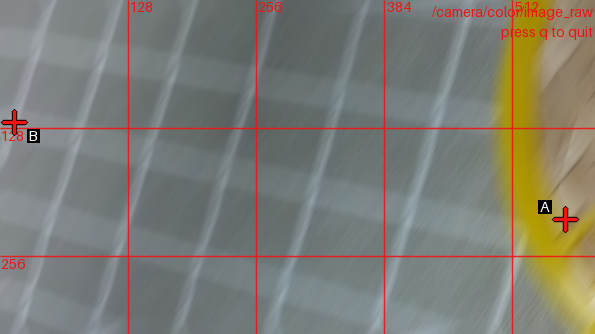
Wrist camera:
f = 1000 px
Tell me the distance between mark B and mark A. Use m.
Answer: 0.322 m
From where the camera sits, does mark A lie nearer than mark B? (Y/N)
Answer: Y
